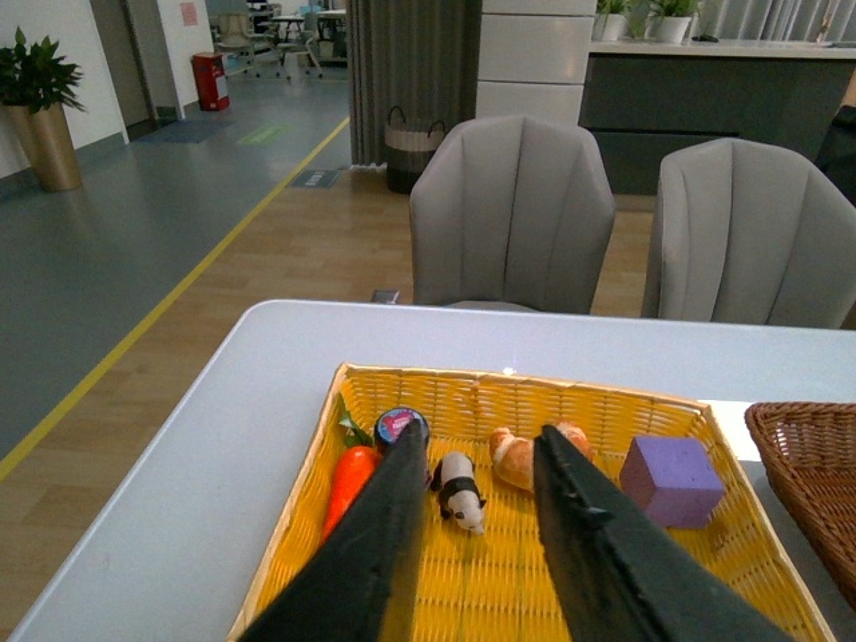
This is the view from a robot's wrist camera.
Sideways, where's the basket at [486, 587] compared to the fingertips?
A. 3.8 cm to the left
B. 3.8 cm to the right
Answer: B
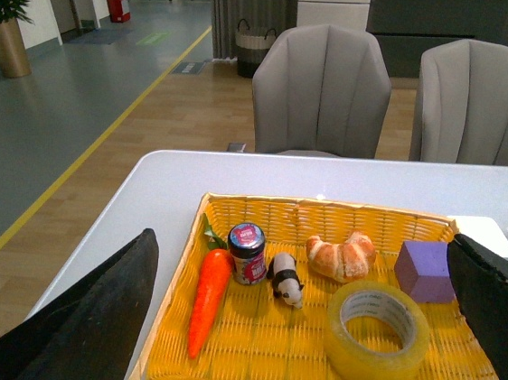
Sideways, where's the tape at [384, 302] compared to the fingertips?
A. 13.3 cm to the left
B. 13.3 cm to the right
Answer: B
